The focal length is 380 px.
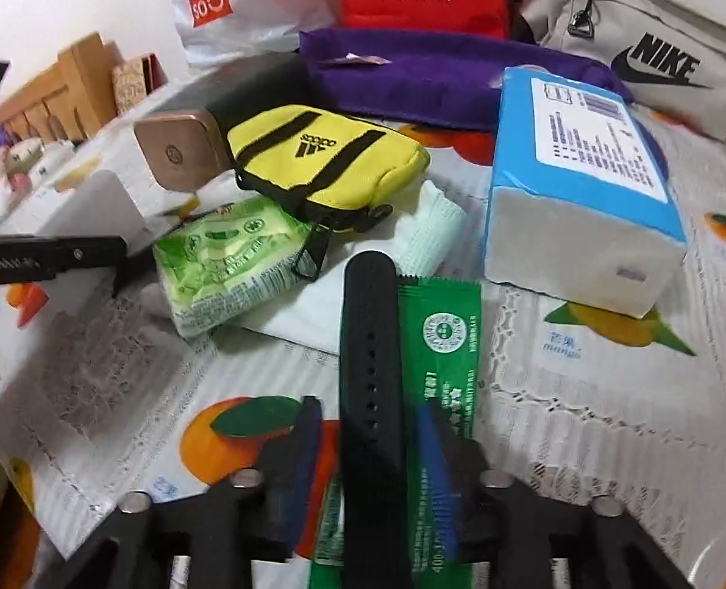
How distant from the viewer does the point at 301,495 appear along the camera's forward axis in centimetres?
7.3

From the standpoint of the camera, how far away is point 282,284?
0.153 m

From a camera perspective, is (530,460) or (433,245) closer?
(530,460)

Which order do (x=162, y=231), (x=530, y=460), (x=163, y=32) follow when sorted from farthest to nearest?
(x=163, y=32) > (x=162, y=231) > (x=530, y=460)

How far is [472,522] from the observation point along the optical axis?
6.3cm

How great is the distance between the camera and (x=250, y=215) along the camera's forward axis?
0.170m

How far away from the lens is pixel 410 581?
0.261ft

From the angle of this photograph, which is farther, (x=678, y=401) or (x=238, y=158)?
(x=238, y=158)

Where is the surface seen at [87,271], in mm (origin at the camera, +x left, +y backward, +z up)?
(169, -185, 16)

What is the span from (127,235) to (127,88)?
83.6cm

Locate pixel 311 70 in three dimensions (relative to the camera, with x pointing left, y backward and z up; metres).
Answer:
(0.043, -0.269, 0.186)

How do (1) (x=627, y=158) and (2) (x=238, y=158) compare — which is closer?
(1) (x=627, y=158)

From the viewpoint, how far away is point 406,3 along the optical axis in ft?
1.252

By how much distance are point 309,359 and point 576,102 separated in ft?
0.664

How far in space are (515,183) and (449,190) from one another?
0.092 metres

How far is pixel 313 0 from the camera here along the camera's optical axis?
0.412 meters

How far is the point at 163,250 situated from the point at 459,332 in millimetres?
137

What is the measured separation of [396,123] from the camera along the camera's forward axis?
0.900 ft

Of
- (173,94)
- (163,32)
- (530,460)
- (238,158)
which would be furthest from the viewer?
(163,32)

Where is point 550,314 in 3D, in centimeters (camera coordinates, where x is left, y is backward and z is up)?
(-8.5, -15.5, -0.8)

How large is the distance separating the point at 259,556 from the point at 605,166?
0.592 ft

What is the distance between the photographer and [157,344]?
6.48 inches
